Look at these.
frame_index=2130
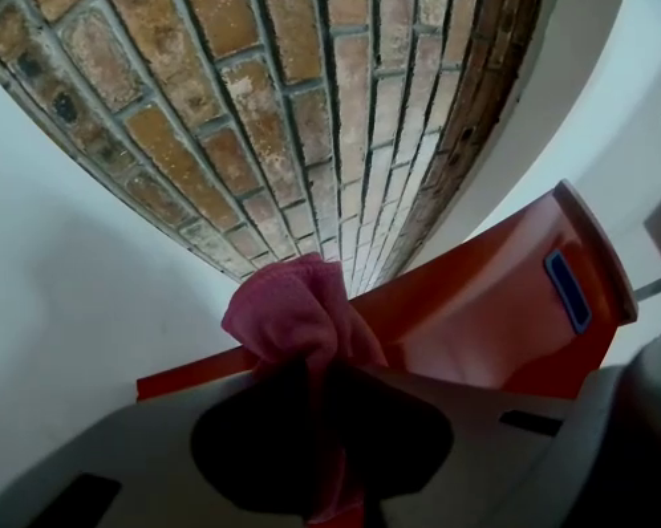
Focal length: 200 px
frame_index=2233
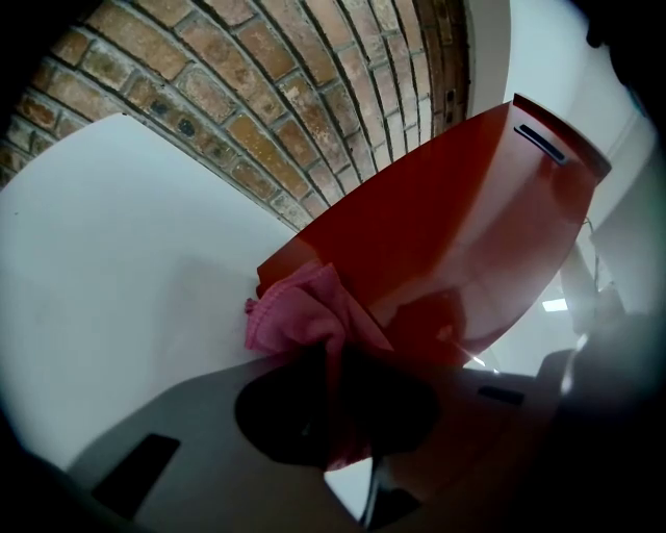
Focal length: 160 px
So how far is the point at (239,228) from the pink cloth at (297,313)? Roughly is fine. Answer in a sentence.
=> The pink cloth at (297,313) lies at a distance from the point at (239,228) of about 20 centimeters.
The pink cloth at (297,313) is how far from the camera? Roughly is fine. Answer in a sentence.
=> Seen from the camera, the pink cloth at (297,313) lies at a depth of 11 centimeters.
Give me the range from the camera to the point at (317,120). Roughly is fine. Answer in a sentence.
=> From the lens, the point at (317,120) is about 24 centimeters away.
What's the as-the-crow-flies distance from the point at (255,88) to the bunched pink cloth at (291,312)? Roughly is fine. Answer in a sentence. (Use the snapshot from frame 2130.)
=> Measured point to point, the point at (255,88) and the bunched pink cloth at (291,312) are 23 centimeters apart.
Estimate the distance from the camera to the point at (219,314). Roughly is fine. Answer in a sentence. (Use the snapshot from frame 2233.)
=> The distance from the camera to the point at (219,314) is 13 centimeters.
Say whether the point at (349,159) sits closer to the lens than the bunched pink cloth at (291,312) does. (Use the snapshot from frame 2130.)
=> Nope
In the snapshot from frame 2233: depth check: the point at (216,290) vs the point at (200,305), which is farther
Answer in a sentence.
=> Comparing how far the point at (216,290) and the point at (200,305) are from the camera, the farther is the point at (216,290).
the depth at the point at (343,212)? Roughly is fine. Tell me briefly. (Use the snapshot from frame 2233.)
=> The point at (343,212) is at a depth of 15 centimeters.
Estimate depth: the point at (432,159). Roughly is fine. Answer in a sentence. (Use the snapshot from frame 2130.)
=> The distance between the lens and the point at (432,159) is 40 centimeters.
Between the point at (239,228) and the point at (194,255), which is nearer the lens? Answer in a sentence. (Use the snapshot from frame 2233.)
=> Of the point at (194,255) and the point at (239,228), the one in front from the camera's view is the point at (194,255).
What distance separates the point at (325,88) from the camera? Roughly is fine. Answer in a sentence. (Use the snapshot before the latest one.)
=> The range from the camera to the point at (325,88) is 19 centimeters.
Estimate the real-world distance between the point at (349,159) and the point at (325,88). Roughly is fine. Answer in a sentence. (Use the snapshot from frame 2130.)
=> In the real scene, the point at (349,159) and the point at (325,88) are separated by 13 centimeters, point to point.
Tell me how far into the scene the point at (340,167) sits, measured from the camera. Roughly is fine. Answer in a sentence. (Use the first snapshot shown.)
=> Measured from the camera, the point at (340,167) is 32 centimeters away.
